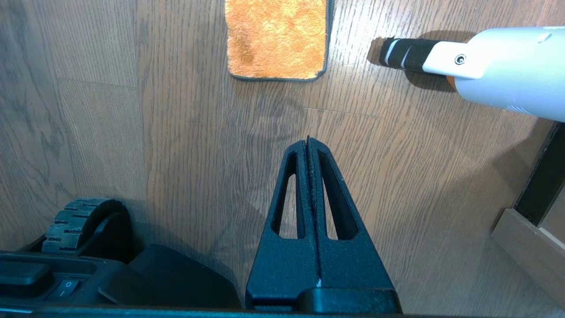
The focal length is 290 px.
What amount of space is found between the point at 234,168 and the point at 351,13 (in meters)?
0.288

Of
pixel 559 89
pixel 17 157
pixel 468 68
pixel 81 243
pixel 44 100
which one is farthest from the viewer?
pixel 17 157

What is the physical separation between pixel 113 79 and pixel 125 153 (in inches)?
4.71

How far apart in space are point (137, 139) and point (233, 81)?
18.8 centimetres

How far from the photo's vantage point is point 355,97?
42.1cm

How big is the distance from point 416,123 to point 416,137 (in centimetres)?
2.1

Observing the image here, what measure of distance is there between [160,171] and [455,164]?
0.488m

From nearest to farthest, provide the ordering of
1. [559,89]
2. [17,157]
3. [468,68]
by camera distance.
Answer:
1. [559,89]
2. [468,68]
3. [17,157]

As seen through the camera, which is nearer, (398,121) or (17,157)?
(398,121)

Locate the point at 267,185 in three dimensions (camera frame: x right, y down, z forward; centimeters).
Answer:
(-2.4, 5.0, 48.0)

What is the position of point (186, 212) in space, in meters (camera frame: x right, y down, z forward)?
(-0.170, 0.102, 0.508)

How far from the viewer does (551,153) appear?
16.56 inches

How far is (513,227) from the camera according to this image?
17.93 inches

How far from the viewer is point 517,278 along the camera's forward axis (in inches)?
21.00

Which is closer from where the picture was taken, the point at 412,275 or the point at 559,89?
the point at 559,89

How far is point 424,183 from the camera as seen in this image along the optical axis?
468 millimetres

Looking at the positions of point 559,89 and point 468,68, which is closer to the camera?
point 559,89

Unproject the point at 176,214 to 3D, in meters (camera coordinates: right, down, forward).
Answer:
(-0.189, 0.107, 0.511)

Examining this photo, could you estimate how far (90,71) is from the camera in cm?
42.6

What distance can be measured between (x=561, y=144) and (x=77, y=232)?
2.317 ft

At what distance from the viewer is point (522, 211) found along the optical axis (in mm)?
459

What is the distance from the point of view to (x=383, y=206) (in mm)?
487

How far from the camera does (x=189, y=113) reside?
44.1cm
